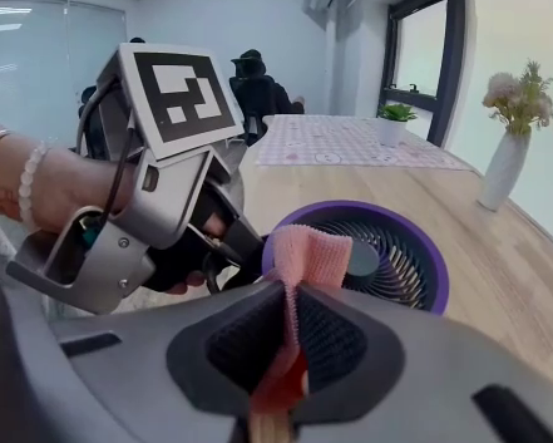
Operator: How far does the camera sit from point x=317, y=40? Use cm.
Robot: That's 188.7 cm.
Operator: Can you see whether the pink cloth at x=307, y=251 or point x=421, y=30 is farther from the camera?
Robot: It would be point x=421, y=30.
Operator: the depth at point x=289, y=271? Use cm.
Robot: That's 11.2 cm.
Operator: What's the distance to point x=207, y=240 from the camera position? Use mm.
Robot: Estimated at 127 mm.
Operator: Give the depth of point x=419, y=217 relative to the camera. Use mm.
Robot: Around 294 mm.
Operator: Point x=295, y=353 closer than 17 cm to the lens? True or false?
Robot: True.
